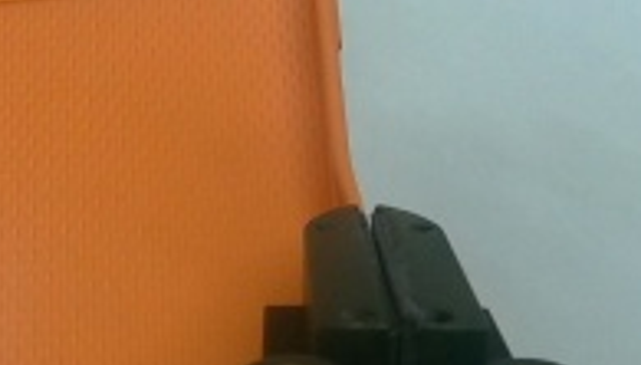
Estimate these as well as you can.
What's the depth to the spot at 208,281? Answer in m. Return JSON.
=> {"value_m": 0.106}
please estimate depth for the spot at 21,267
Answer in m. Return JSON.
=> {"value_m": 0.107}
Find the distance between the spot at 323,143 and the camera. Answer in m. Return JSON.
=> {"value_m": 0.112}
Distance from the spot at 313,37 to the spot at 21,267? Answer in m. Return JSON.
=> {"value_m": 0.058}
